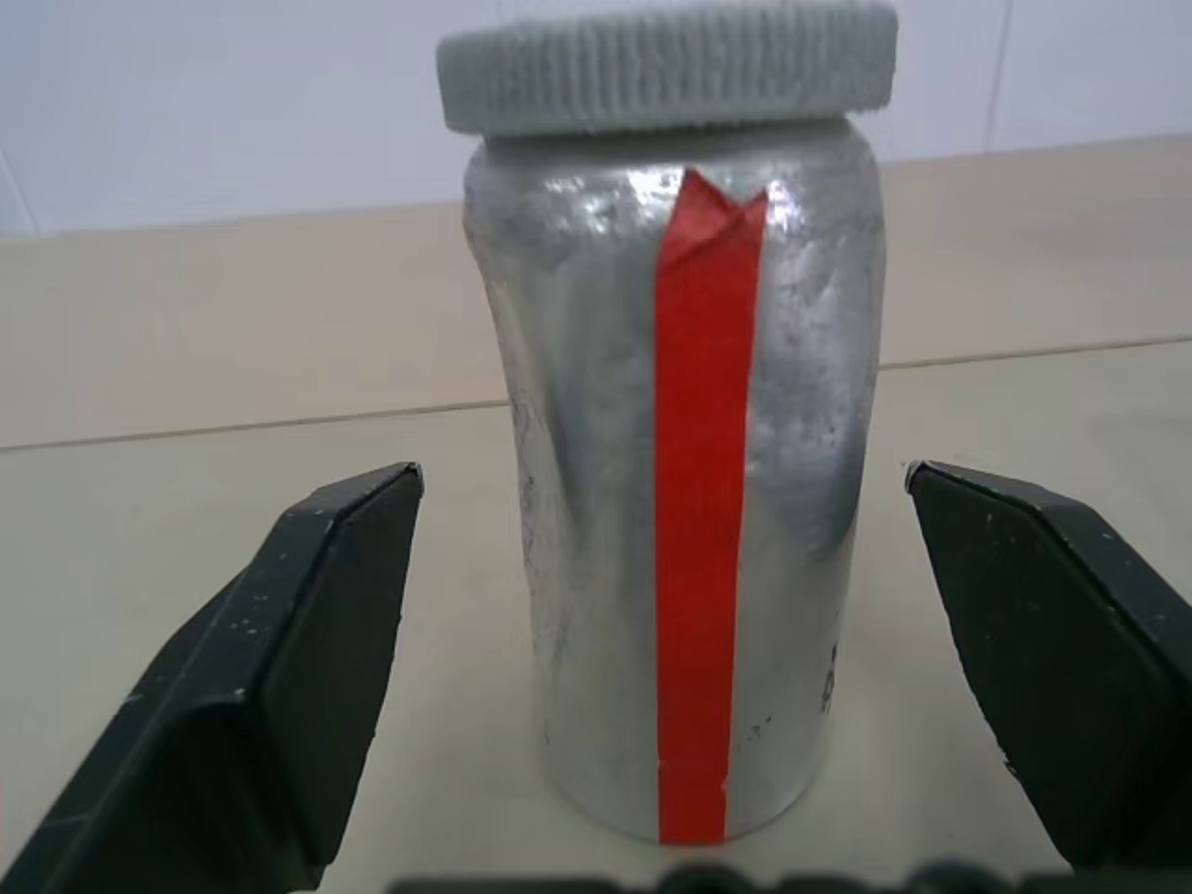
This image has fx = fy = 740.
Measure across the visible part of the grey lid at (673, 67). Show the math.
Actual size ≈ 4.9 cm
Edges: (440, 82), (894, 53)
Apparent size = √((894 − 440)² + (82 − 53)²) = 455 px
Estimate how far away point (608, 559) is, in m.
0.094
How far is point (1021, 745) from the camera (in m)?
0.076
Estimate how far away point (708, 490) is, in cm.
8.5
